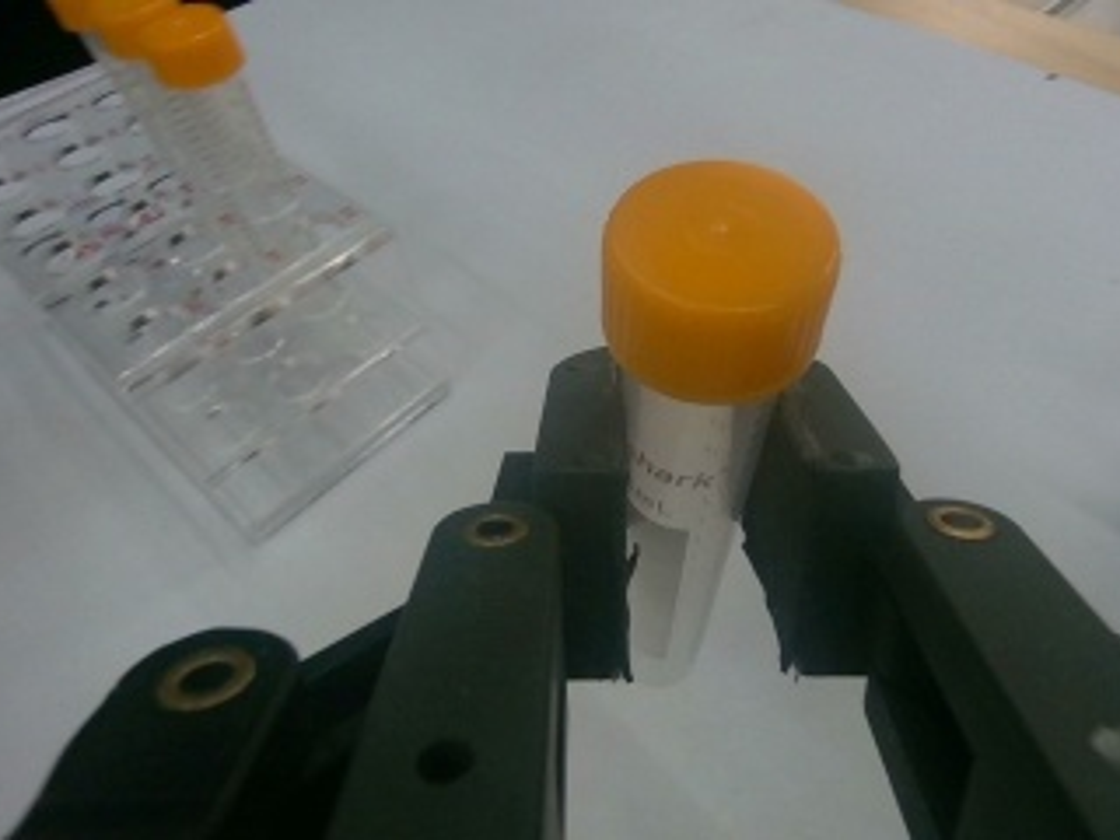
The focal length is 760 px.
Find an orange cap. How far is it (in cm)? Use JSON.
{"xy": [719, 236], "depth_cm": 5.9}
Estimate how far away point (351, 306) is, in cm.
25.0
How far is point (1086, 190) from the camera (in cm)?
31.2
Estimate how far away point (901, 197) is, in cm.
31.6
